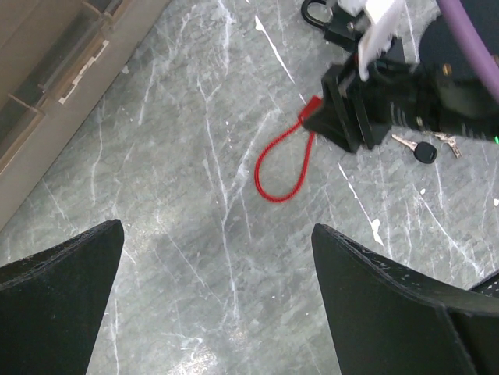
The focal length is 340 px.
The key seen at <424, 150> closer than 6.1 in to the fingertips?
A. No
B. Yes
A. No
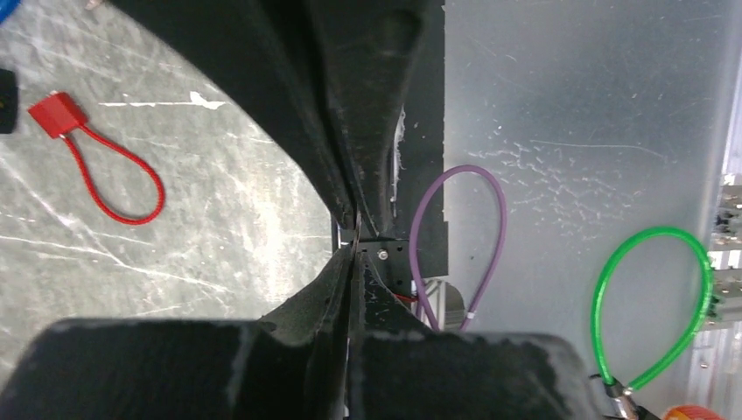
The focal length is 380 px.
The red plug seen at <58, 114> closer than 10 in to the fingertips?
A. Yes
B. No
B. No
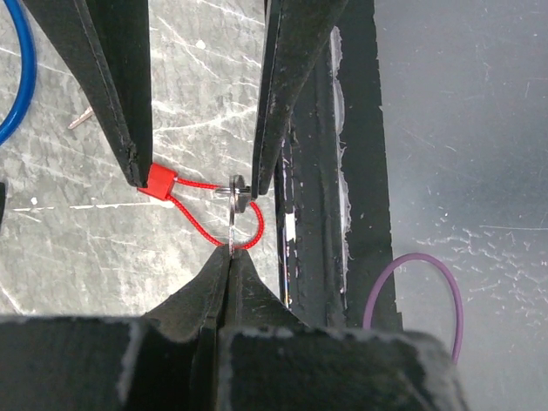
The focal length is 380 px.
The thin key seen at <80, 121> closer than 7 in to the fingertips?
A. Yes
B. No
B. No
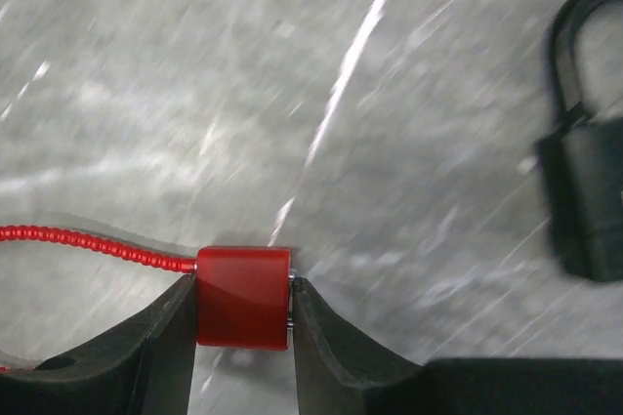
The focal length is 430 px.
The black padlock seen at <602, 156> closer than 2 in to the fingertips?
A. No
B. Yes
A. No
